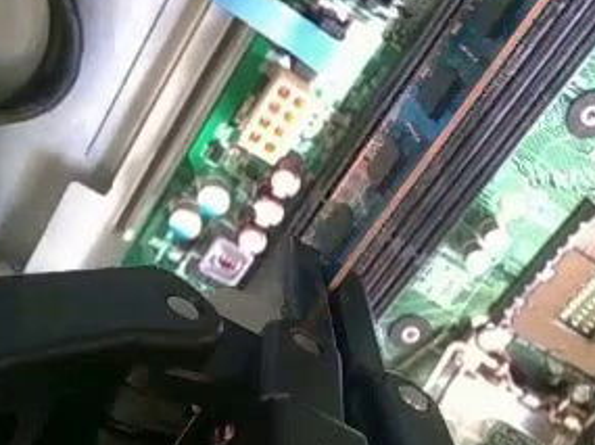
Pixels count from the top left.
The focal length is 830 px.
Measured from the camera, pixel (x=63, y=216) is 22 centimeters away.
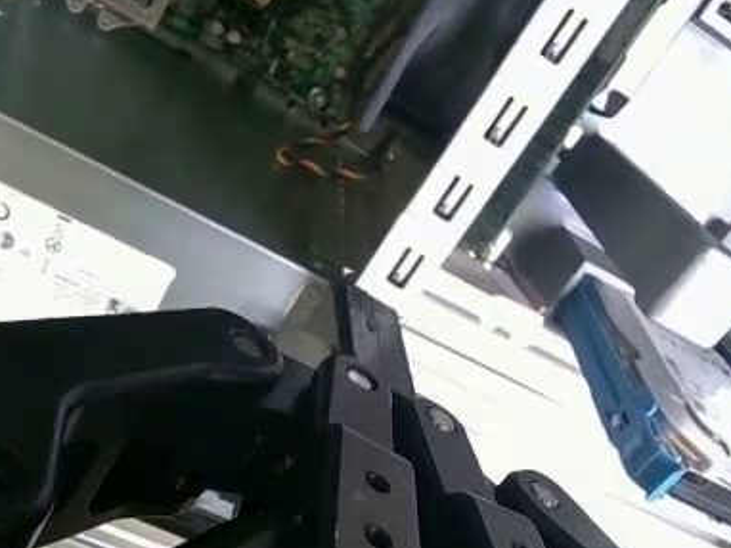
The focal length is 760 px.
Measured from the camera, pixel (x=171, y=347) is 10 centimeters away.
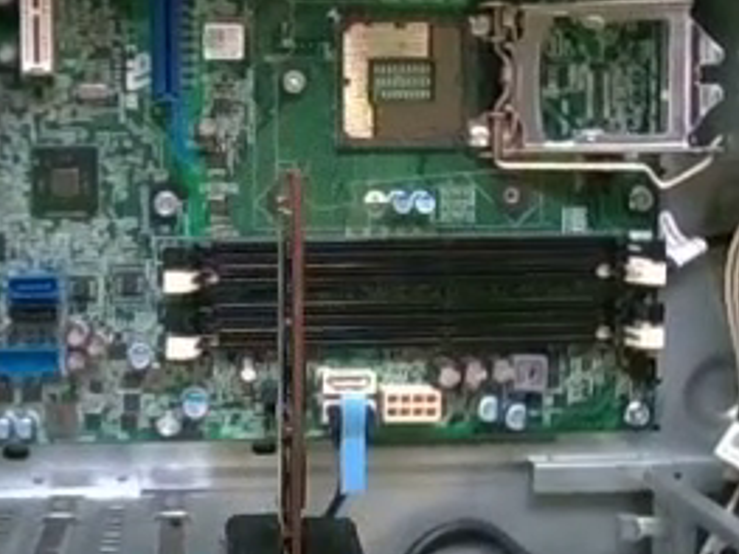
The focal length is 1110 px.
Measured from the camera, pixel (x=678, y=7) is 36 centimeters away.
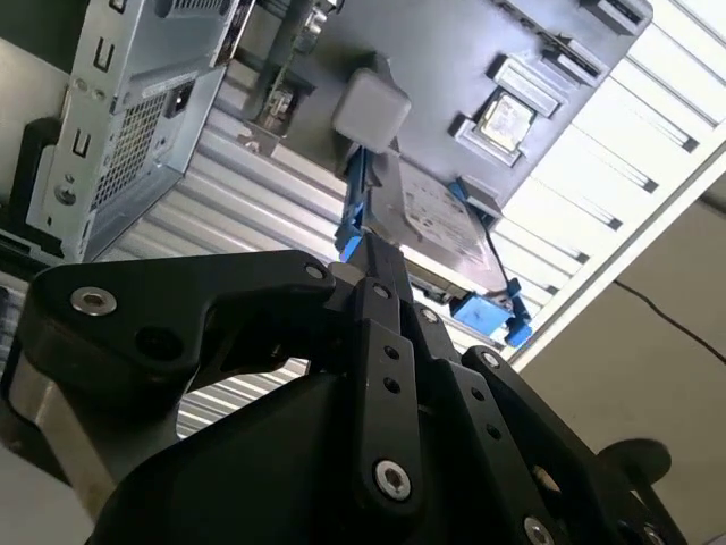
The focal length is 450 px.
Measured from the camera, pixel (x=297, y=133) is 34 centimeters away.
